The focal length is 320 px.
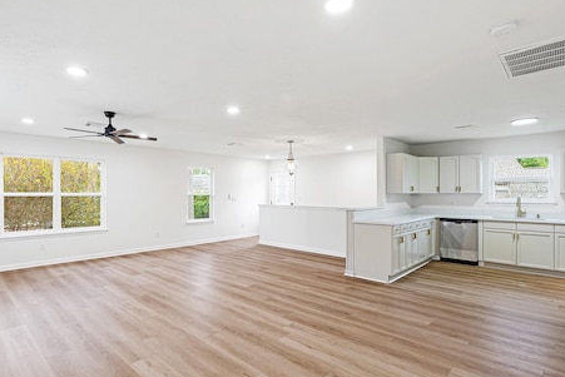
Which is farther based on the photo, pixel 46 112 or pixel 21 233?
pixel 21 233

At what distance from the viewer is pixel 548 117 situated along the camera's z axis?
16.9ft

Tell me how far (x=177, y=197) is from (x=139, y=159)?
135 centimetres

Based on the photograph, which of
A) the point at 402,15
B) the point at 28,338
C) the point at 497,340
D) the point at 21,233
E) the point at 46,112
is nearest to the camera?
the point at 402,15

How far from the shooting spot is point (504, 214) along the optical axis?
6.79m

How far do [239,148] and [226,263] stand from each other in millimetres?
2945

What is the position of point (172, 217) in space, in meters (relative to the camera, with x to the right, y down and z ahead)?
(-2.82, 0.73, 7.79)

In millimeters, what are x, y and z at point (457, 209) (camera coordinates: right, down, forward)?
(3545, 449, 7267)

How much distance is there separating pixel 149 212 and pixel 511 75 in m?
6.81

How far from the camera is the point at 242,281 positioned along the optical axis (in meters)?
4.98

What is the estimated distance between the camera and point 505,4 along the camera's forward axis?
6.77 feet

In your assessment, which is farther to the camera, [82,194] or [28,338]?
[82,194]

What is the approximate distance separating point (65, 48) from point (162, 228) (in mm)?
5863

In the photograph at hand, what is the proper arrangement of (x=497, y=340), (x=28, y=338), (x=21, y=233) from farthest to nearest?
(x=21, y=233) → (x=497, y=340) → (x=28, y=338)

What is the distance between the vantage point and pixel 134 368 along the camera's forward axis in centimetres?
240

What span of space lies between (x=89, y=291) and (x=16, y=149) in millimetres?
3213

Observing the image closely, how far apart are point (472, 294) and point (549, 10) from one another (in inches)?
141

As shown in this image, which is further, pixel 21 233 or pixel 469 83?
pixel 21 233

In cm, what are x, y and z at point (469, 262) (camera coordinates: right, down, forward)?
(335, 137, 647)

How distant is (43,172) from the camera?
564 cm

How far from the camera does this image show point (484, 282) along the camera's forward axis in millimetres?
5292

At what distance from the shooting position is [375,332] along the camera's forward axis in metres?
3.31

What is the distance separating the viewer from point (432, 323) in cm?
358
